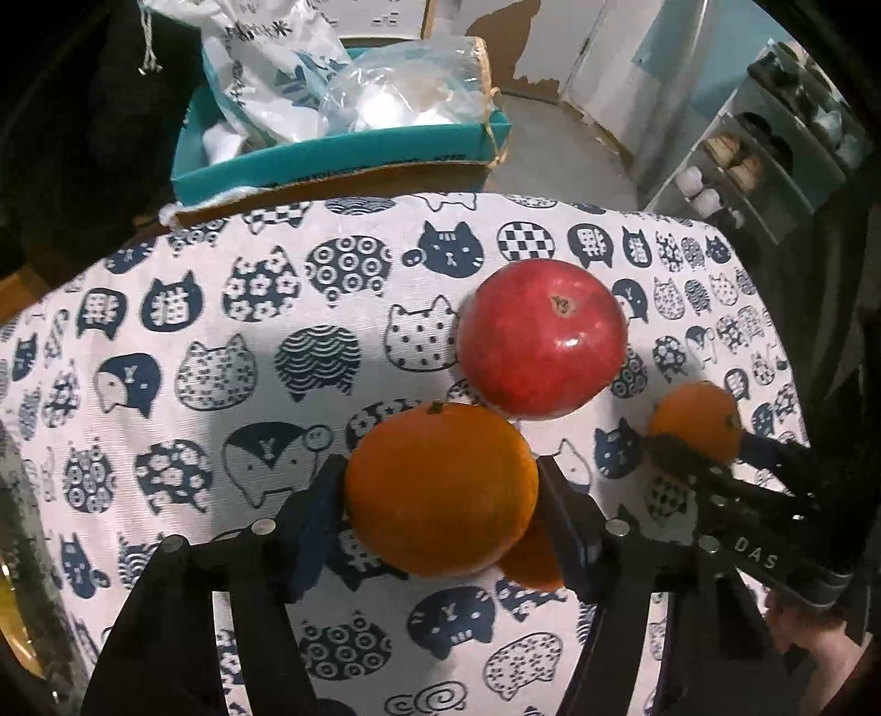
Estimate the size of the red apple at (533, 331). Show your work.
Actual size ≈ 6.5 cm
Edges: (488, 277), (591, 400)
Apparent size = √((591 − 488)² + (400 − 277)²) = 160 px
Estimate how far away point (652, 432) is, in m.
0.164
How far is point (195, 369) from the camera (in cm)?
12.8
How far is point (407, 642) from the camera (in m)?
0.113
